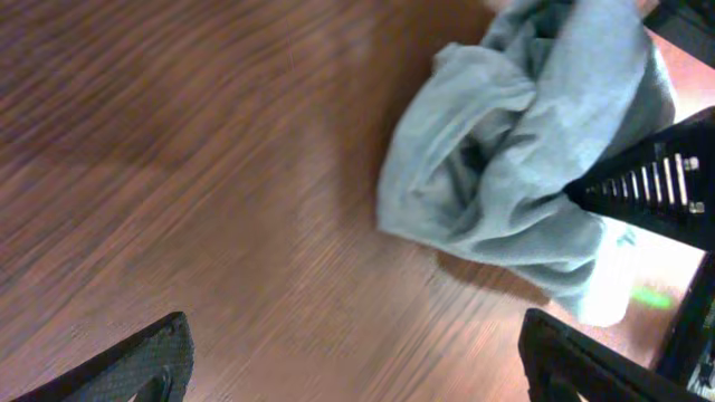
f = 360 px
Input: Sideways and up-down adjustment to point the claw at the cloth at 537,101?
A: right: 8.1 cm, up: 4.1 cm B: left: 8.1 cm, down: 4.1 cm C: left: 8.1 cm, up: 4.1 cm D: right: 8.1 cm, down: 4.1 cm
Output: A
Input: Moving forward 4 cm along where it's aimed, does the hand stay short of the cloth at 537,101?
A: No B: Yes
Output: B
